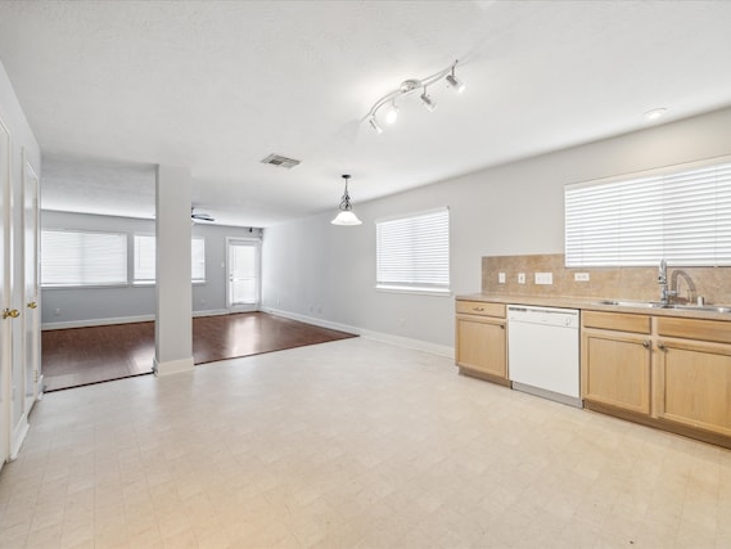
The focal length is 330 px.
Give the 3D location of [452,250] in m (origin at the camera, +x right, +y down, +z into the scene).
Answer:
(1.20, -0.34, 4.60)

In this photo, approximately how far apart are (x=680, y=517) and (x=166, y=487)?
8.94 feet

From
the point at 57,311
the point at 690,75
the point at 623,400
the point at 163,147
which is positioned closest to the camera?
the point at 690,75

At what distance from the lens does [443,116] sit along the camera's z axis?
2.76 meters

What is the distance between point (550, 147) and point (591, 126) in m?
0.49

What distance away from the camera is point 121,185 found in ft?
16.2

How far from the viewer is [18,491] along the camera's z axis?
188 centimetres

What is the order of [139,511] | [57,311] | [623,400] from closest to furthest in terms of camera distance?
1. [139,511]
2. [623,400]
3. [57,311]

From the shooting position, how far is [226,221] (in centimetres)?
846

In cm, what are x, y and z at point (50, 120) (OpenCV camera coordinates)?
(-267, -131, 285)

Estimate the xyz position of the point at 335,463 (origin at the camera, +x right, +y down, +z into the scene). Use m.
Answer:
(-0.19, 1.21, 2.15)

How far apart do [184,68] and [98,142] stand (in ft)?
6.30

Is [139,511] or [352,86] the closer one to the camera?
[139,511]

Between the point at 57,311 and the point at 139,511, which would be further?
the point at 57,311

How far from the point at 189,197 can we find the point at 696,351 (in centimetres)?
505

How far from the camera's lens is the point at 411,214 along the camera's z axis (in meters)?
5.19

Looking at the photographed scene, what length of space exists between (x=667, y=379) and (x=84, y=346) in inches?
291

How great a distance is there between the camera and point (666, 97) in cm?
245

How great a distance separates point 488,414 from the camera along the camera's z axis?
112 inches

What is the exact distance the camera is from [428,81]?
224 centimetres

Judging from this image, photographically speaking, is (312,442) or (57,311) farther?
(57,311)

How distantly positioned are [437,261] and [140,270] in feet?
23.2

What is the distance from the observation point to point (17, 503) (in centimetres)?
179
